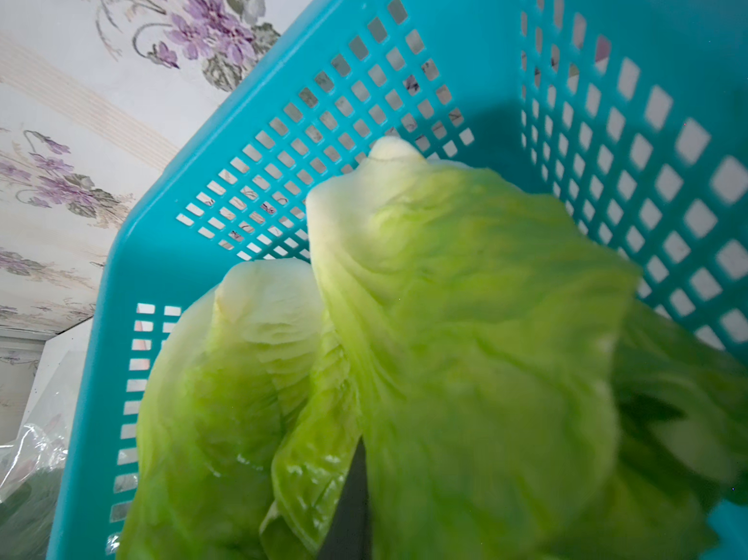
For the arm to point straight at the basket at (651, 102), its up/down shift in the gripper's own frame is 8.7 centimetres up.
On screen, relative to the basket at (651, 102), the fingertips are lower.
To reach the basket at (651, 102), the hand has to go right.
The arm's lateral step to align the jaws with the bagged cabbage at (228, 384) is 5.9 centimetres left.
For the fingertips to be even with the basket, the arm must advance 2.6 centimetres.
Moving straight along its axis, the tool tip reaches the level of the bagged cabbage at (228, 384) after 2.8 centimetres.
